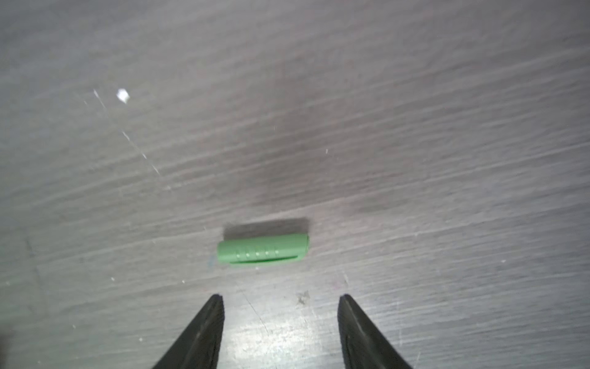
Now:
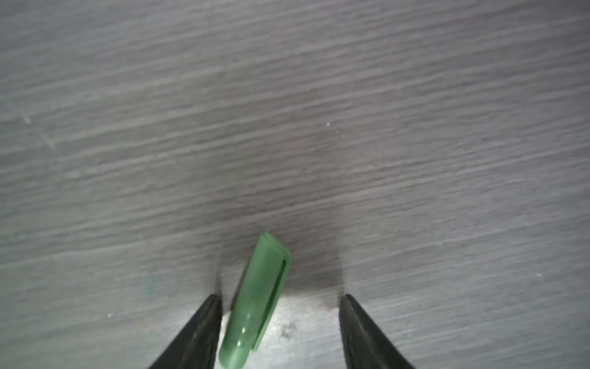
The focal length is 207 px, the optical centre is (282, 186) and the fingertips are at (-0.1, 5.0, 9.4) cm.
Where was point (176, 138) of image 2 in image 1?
[229, 164]
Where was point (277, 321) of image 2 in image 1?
[295, 291]
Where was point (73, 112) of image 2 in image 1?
[170, 150]
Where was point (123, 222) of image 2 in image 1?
[195, 217]
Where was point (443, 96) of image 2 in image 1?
[407, 128]
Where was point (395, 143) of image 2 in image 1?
[375, 161]
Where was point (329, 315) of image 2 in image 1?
[333, 287]
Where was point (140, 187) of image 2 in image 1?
[206, 195]
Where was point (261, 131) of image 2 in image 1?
[282, 157]
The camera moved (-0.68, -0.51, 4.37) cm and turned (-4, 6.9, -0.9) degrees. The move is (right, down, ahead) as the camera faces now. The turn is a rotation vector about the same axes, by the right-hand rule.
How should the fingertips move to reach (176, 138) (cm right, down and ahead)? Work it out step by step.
Match in image 1: (229, 164)
Lens distortion: small
With the camera's turn undone = (229, 164) rotated by (4, -6.9, 0.9) degrees = (201, 147)
Parallax in x = 201 - 176 = 25 px
Pixels from centre = 201 - 282 = -81 px
Depth = (focal length × move right - pixels from centre × move ahead) / parallax = (207 × (-0.68) - (-81) × 4.37) / 25 = (-140.76 - (-353.97)) / 25 = 213.21 / 25 = 8.5 cm
Right of the camera ≈ -4.3 cm
Down from the camera ≈ -1.8 cm
From the fingertips = (right, down, depth) - fingertips = (-4.3, -1.8, 8.5) - (-0.1, 5.0, 9.4) = (-4.2, -6.8, -0.9) cm
If I closed now, would that point be between the fingertips? no
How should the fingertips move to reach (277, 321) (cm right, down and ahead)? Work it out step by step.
Match in image 1: (295, 291)
Lens distortion: small
With the camera's turn undone = (295, 291) rotated by (4, -6.9, 0.9) degrees = (269, 273)
Parallax in y = 273 - 321 = -48 px
Pixels from centre = 273 - 186 = 87 px
Depth = (focal length × move down - pixels from centre × move ahead) / parallax = (207 × (-0.51) - 87 × 4.37) / (-48) = (-105.57 - 380.19) / (-48) = -485.76 / (-48) = 10.1 cm
Right of the camera ≈ -0.2 cm
Down from the camera ≈ 6.2 cm
From the fingertips = (right, down, depth) - fingertips = (-0.2, 6.2, 10.1) - (-0.1, 5.0, 9.4) = (-0.1, 1.2, 0.7) cm
If I closed now, would that point be between the fingertips? maybe
